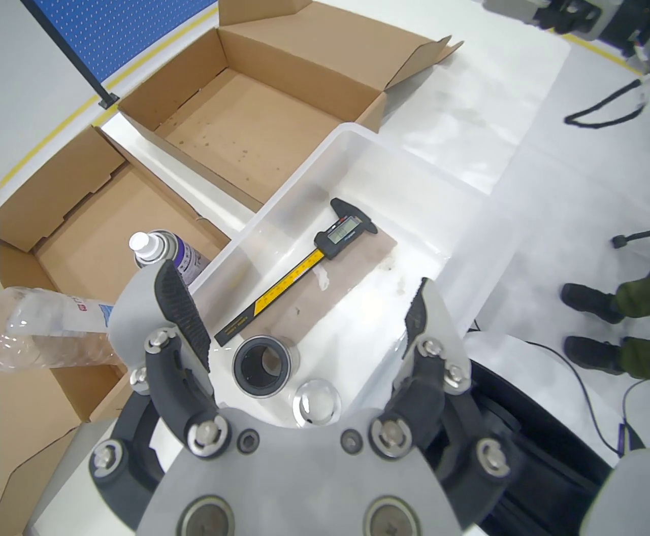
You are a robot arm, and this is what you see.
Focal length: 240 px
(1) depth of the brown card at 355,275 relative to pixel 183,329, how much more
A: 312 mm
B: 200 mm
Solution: B
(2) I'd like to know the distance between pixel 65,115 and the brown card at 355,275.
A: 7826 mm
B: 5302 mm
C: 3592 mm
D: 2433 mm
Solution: D
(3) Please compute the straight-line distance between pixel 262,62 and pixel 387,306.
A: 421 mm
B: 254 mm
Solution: A
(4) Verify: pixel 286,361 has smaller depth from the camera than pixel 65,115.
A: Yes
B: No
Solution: A
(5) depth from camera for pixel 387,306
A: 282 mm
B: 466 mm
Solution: A
